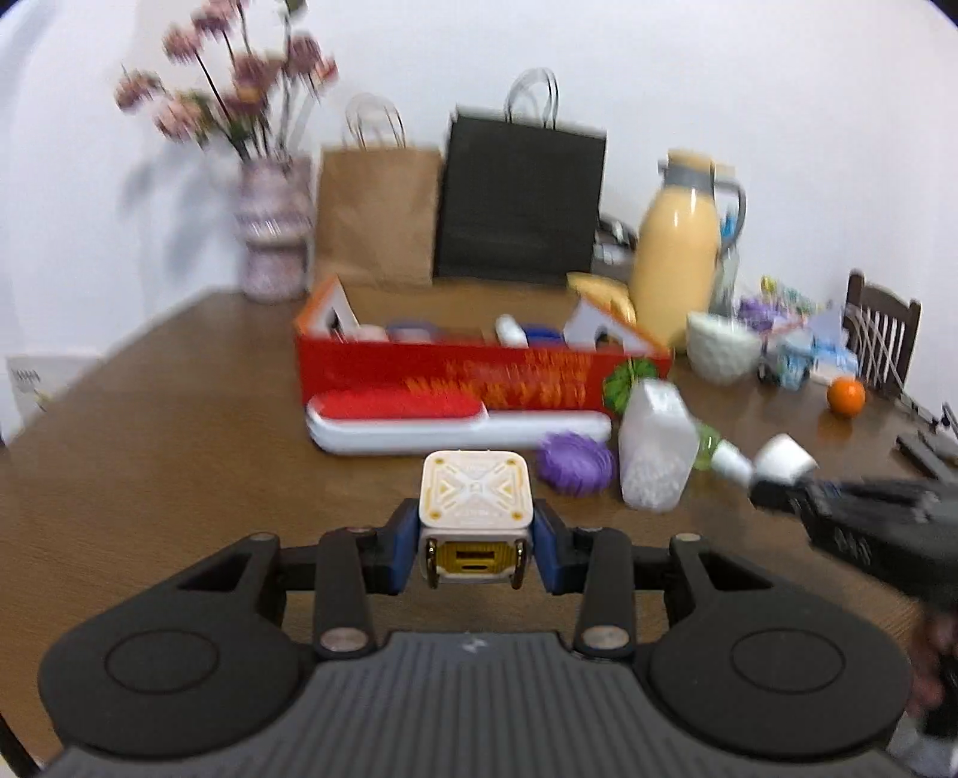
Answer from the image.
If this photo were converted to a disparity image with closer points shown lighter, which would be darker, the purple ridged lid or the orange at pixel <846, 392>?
the orange
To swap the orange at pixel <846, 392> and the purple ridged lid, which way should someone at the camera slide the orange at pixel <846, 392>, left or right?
left
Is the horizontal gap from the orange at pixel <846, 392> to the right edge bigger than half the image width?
no
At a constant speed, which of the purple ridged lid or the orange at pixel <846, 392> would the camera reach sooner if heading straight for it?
the purple ridged lid
